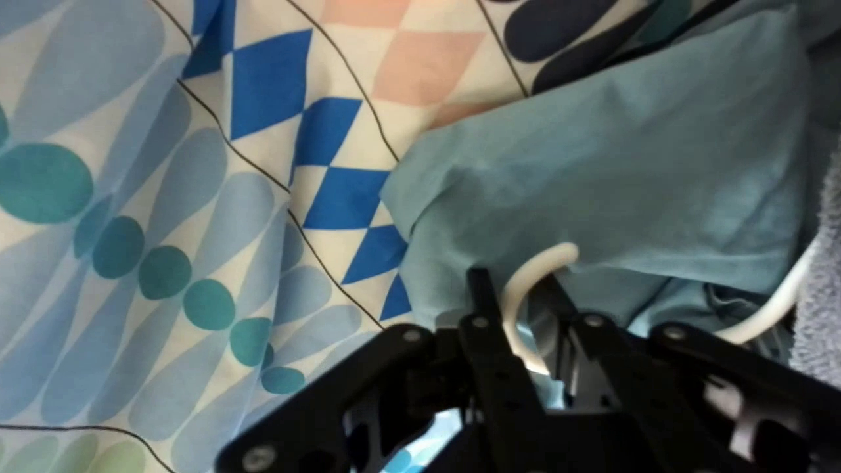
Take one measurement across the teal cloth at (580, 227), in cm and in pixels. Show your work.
Real size: about 13.4 cm
Opposite edges: (407, 291), (803, 145)
Size in the image = sqrt((803 - 407)^2 + (291 - 145)^2) = 422 px
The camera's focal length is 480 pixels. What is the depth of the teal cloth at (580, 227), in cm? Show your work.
Distance from the camera = focal length * real size / size in the image = 480 * 13.4 / 422 = 15.2 cm
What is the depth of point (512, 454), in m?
0.074
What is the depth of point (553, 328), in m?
0.144
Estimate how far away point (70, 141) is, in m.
0.104
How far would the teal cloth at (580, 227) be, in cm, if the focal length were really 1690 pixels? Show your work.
Distance from the camera = focal length * real size / size in the image = 1690 * 13.4 / 422 = 53.7 cm
